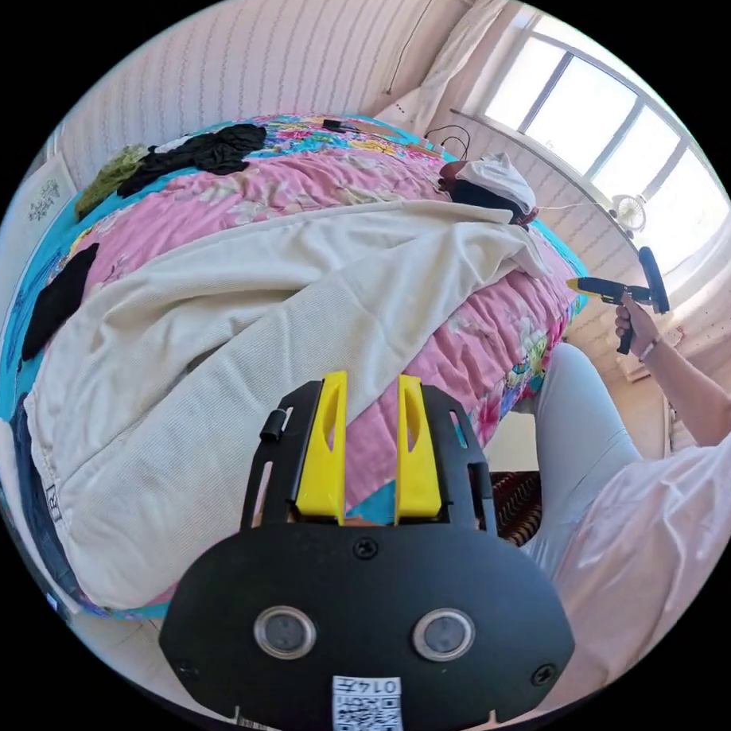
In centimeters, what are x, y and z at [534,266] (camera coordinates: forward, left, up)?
(38.9, -37.8, 22.9)

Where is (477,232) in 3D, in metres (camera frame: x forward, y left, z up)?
(0.337, -0.202, 0.245)

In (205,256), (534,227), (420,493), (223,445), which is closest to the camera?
(420,493)

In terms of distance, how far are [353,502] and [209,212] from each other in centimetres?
53.7

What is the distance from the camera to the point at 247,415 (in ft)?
0.602

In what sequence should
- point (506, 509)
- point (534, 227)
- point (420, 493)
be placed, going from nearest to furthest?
point (420, 493), point (506, 509), point (534, 227)

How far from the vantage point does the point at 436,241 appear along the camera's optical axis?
1.034ft

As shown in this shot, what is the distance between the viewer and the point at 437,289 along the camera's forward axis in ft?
0.927

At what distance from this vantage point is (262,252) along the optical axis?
27.9cm

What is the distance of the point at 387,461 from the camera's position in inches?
8.93

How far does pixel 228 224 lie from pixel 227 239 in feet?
0.248

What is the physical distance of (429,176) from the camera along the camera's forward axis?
0.579m

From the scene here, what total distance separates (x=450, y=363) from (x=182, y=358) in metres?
0.314

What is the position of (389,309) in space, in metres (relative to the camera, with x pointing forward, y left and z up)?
(0.259, -0.028, 0.067)

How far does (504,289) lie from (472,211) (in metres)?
0.202

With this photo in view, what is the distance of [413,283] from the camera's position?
28.2cm

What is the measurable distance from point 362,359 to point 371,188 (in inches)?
18.99

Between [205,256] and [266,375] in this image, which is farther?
[205,256]

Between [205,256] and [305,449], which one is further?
[205,256]

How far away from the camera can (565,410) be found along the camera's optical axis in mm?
314

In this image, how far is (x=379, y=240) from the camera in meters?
0.342

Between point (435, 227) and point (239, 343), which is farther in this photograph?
point (435, 227)

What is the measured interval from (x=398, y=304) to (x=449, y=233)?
18.3 centimetres
